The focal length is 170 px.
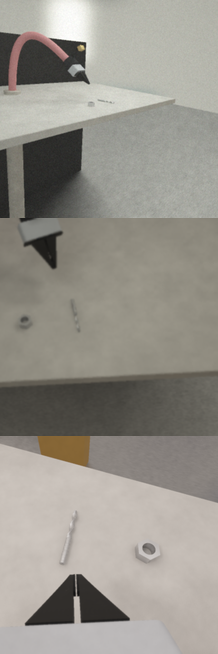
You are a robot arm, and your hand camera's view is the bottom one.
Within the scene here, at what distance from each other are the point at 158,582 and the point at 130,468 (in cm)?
166.6

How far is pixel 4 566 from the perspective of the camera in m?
0.24

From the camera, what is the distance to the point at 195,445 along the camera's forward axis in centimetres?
203.5

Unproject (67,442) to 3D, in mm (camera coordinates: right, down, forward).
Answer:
(-350, -865, 1415)

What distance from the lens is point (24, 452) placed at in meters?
0.37

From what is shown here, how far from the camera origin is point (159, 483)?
1.69 meters

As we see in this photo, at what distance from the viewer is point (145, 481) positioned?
168.1cm

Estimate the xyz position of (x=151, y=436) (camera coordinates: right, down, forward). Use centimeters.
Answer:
(44.0, -118.8, 201.8)

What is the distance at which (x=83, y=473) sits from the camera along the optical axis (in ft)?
1.19

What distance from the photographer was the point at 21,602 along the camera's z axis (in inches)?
8.95

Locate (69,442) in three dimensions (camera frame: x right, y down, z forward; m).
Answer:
(-0.338, -0.863, 1.413)

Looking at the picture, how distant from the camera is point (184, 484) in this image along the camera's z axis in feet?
5.67

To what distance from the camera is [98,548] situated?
28.7cm

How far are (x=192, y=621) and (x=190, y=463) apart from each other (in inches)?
77.33
